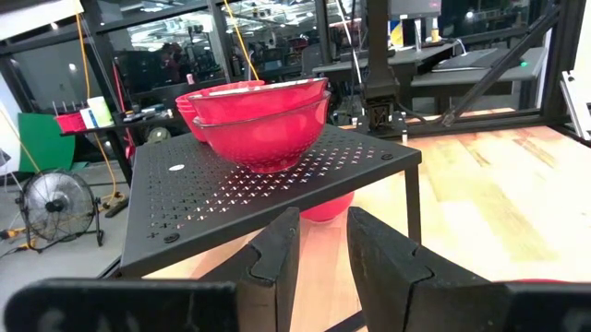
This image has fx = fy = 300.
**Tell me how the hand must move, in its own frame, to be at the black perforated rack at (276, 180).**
left 0.028 meters, down 0.038 meters and forward 0.132 meters

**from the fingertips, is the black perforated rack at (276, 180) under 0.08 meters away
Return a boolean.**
false

